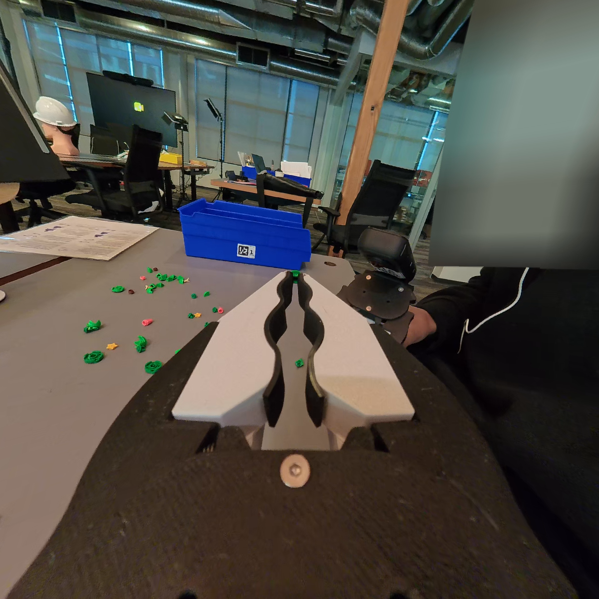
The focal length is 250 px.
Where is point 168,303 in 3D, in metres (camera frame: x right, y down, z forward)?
(-0.203, 0.006, 0.388)

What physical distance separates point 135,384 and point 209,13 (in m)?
5.649

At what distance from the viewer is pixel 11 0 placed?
443.8cm

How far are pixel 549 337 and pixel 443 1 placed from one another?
12.881ft

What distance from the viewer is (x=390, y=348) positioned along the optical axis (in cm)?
8.5

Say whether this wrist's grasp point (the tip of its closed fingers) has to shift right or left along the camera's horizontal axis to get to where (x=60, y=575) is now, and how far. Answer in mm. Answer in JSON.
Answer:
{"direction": "left", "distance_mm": 38}

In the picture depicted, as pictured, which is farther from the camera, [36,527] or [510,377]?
[510,377]

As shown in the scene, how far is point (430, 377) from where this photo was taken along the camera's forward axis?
0.075 meters

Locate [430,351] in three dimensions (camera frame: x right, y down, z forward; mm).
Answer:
(180, 72, 346)

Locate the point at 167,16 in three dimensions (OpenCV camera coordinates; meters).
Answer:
(-2.072, -4.435, 3.941)

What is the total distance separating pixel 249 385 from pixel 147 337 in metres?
0.298

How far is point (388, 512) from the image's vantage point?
0.045 m

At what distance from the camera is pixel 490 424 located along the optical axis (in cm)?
23.6

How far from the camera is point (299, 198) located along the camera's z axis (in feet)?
5.618

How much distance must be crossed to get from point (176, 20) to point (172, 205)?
113.75 inches

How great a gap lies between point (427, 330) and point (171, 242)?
60.9 cm

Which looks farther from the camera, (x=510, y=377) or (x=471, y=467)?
(x=510, y=377)

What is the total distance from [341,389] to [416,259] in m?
4.189

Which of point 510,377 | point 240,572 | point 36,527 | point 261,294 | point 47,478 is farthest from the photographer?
point 510,377

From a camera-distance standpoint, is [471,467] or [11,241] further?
[11,241]

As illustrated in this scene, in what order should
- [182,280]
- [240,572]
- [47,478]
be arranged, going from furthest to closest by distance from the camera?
[182,280] > [47,478] > [240,572]

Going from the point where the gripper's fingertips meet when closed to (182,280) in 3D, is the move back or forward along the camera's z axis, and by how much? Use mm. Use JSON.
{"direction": "forward", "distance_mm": 298}

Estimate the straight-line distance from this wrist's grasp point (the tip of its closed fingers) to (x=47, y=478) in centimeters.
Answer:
22.1

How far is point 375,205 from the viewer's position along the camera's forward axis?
6.152ft

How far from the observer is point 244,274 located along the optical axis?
53.6cm

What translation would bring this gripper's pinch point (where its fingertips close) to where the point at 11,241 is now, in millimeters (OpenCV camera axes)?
(-546, -95, 324)

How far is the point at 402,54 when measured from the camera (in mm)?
3290
